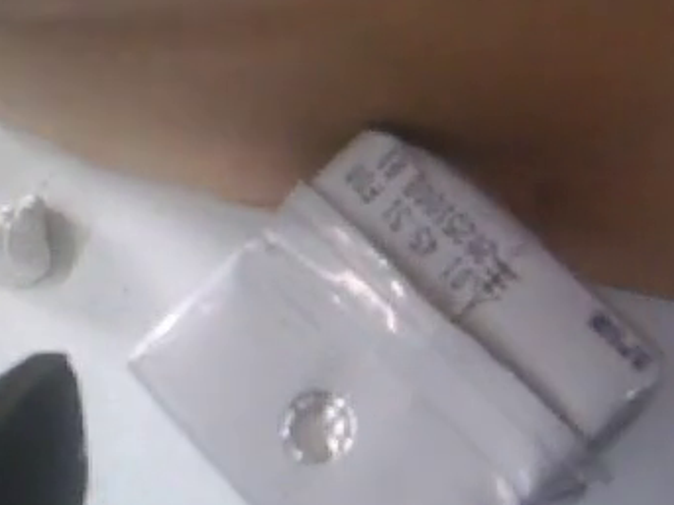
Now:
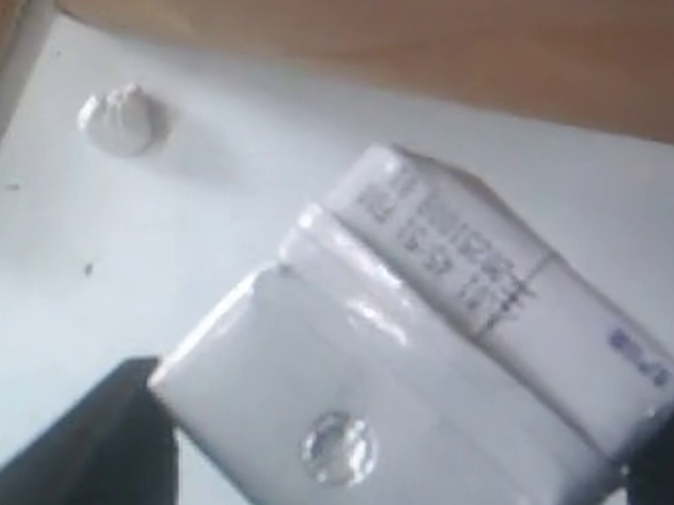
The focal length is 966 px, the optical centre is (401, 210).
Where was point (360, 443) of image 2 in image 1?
moved
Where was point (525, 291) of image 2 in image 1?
moved
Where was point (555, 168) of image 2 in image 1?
hidden
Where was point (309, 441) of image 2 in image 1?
moved
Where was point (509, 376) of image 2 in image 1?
moved
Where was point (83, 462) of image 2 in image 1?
on the gripper
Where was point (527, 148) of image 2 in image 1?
hidden
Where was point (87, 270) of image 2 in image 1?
out of view
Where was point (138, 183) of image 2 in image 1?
[28, 324]
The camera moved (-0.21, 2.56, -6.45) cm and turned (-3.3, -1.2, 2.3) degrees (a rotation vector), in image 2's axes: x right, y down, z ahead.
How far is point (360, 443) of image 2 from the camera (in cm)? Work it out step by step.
In image 1: it moved, so can't triangulate
Estimated depth ≈ 9.7 cm
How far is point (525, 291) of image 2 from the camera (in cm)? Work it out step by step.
In image 1: it moved, so can't triangulate
Estimated depth ≈ 10.1 cm
